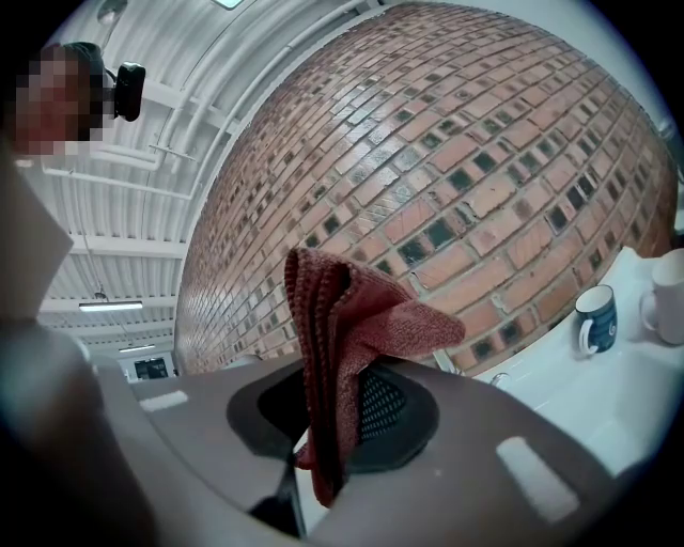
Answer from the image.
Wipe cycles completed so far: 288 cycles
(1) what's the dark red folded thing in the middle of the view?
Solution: It's a cloth, probably a small towel or cleaning rag.
(2) How far does the dark red cloth at (357, 321) lie from the point of view of this shot?
Solution: Roughly 8.7 cm
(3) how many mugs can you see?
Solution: Two mugs
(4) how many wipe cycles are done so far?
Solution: 288 wipe cycles are done so far.
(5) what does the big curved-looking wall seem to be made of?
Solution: Brick with mortar
(6) Report the point-to-point distance between point (242, 167) and point (451, 171).
Solution: Roughly 99.6 cm
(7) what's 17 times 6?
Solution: 102
(8) Depth ordering question: point (451, 171) in front of point (336, 305) relative to the camera? Answer yes or no.
Solution: No
